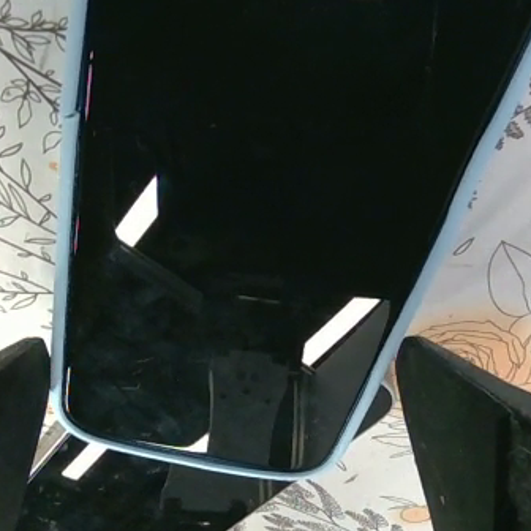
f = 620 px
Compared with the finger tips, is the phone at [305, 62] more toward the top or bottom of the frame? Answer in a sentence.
The phone at [305, 62] is closer to the top edge than the finger tips.
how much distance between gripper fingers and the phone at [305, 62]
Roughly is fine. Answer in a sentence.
The Euclidean distance from the gripper fingertips to the phone at [305, 62] is 7 centimetres.
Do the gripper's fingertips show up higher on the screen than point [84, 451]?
Yes.
